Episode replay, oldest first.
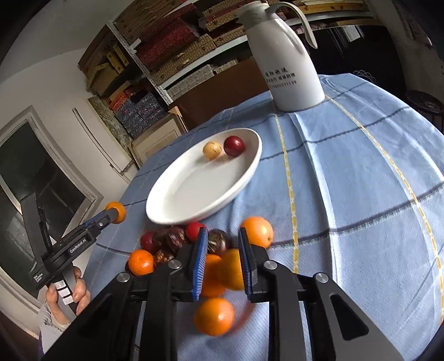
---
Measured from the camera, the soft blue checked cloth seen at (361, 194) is 14.7 centimeters away.
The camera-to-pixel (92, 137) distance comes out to 113.9 centimeters.
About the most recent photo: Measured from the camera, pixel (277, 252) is 16.4 centimeters away.
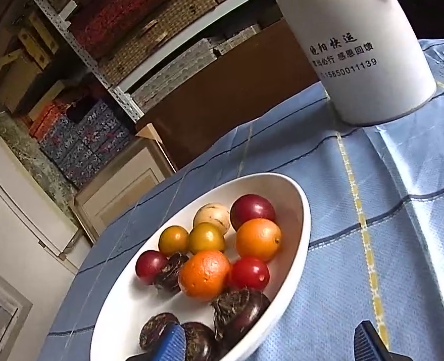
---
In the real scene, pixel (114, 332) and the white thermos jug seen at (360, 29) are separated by 40.9 centimeters, point to point.
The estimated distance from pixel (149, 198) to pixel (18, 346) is 101.0 centimeters.
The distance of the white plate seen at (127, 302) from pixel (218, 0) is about 106.2 centimeters.
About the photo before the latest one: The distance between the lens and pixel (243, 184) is 23.5 centimeters.
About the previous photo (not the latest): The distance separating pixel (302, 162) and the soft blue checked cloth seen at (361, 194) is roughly 10.6 centimeters.
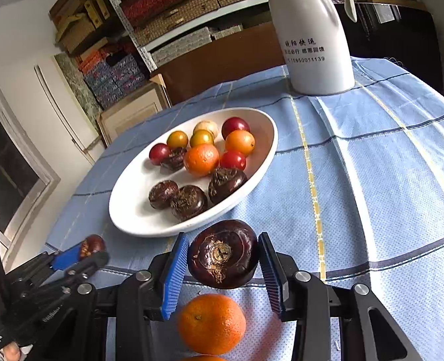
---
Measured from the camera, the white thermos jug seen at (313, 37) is 25.6 centimeters away.
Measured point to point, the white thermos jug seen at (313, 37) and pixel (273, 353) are 41.1 centimeters apart.
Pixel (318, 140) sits 24.0 centimeters from the camera.
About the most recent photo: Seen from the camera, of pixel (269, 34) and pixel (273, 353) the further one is pixel (269, 34).
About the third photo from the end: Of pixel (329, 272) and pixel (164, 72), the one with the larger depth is pixel (164, 72).
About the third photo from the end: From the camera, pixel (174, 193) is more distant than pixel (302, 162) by 12.4 centimeters.
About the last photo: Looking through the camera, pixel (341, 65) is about 27.8 centimeters away.
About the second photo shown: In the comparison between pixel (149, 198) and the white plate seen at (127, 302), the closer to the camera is the white plate seen at (127, 302).
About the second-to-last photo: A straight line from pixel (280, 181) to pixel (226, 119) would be 95.9 centimeters long.
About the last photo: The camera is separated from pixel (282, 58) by 94.6 centimeters.
